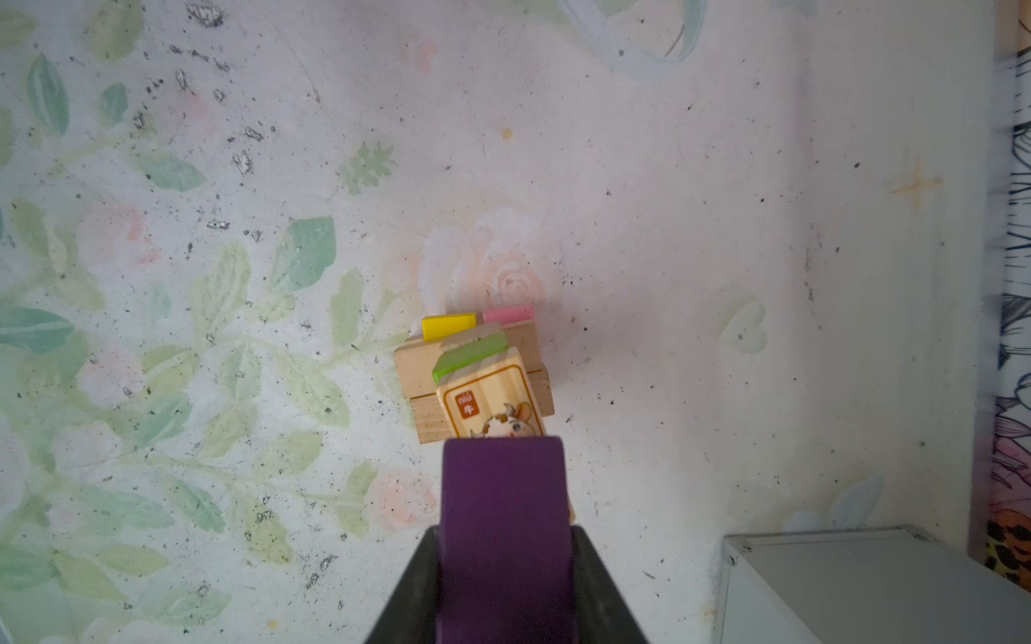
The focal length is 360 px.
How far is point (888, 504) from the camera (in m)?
0.274
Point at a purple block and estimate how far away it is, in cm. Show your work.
Location: (506, 538)
Opposite edges: (440, 540), (571, 540)
Size in pixels = 571 - 440 = 131 px
Actual size ~ 2.9 cm
Distance = focal length * actual size / size in pixels = 360 * 2.9 / 131 = 8.0 cm
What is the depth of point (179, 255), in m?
0.212
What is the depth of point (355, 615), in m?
0.260
